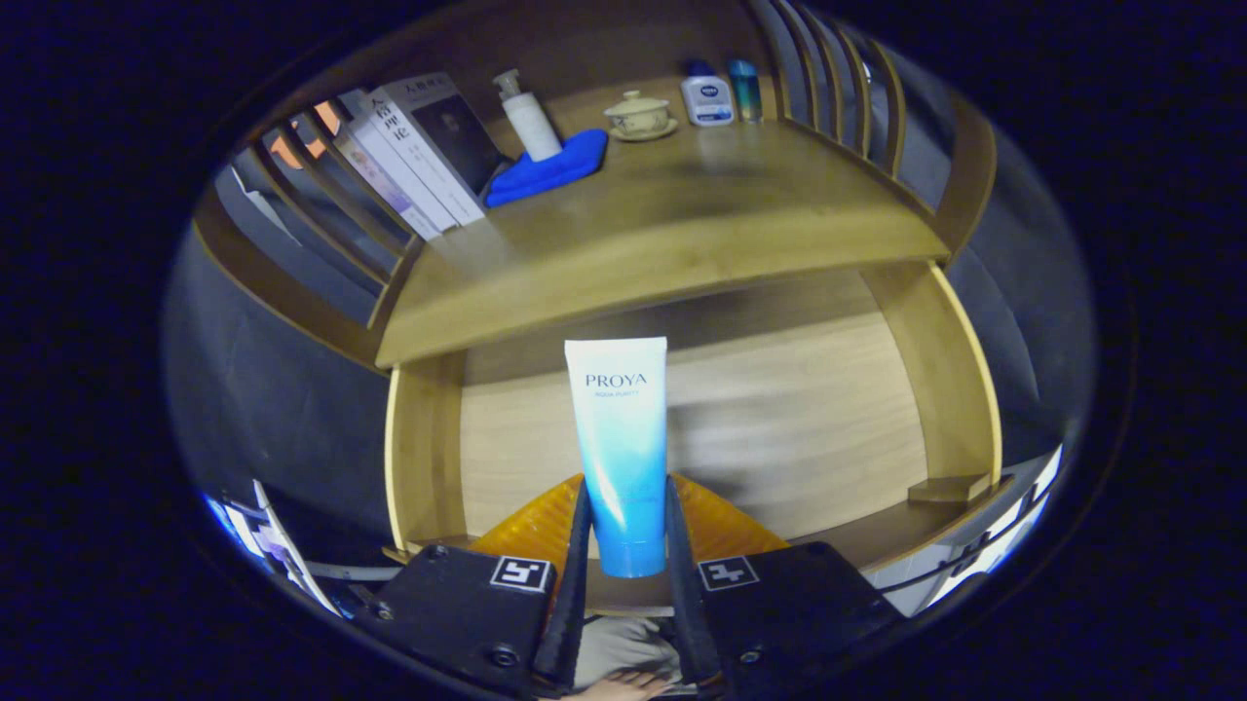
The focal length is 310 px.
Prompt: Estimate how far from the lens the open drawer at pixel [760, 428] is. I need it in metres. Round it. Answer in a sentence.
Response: Relative to the camera, the open drawer at pixel [760, 428] sits at a depth of 0.24 metres.

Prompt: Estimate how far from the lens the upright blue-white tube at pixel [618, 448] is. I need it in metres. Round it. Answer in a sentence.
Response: Relative to the camera, the upright blue-white tube at pixel [618, 448] sits at a depth of 0.11 metres.

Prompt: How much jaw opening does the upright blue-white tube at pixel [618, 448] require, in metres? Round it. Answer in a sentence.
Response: To fit around the upright blue-white tube at pixel [618, 448], the fingers should spread 0.03 metres.

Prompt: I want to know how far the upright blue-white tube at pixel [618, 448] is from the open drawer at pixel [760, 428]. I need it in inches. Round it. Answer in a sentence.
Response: The 3D distance between the upright blue-white tube at pixel [618, 448] and the open drawer at pixel [760, 428] comes to 7 inches.

